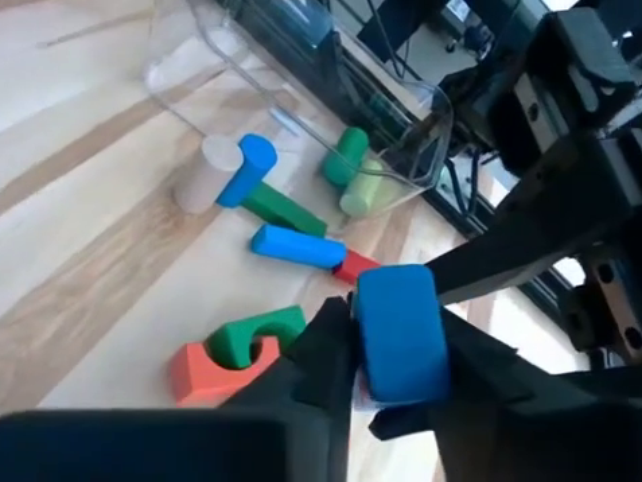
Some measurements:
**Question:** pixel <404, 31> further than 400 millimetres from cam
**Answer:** yes

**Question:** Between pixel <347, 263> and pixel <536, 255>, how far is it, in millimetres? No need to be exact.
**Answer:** As the crow flies, pixel <536, 255> to pixel <347, 263> is 267 millimetres.

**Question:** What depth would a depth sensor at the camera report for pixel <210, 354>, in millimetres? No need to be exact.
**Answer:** Seen from the camera, pixel <210, 354> lies at a depth of 279 millimetres.

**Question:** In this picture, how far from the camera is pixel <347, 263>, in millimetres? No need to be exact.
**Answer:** The distance between the lens and pixel <347, 263> is 380 millimetres.

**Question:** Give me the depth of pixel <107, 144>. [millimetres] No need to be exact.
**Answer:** The distance between the lens and pixel <107, 144> is 322 millimetres.

